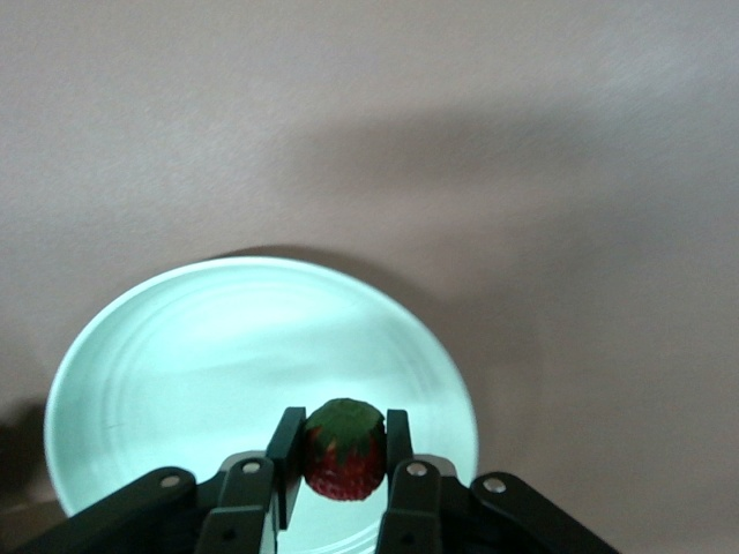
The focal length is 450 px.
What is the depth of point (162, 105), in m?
0.190
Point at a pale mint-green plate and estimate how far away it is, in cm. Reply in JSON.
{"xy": [173, 358], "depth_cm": 21.5}
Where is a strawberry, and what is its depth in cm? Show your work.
Position in the image: (343, 453)
Endpoints: (344, 398), (344, 500)
Size in the image = 500 - 398 = 102 px
True size: about 3.2 cm
Depth = focal length * true size / size in the image = 450 * 3.2 / 102 = 14.1 cm
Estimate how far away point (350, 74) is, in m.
0.189
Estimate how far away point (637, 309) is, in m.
0.222
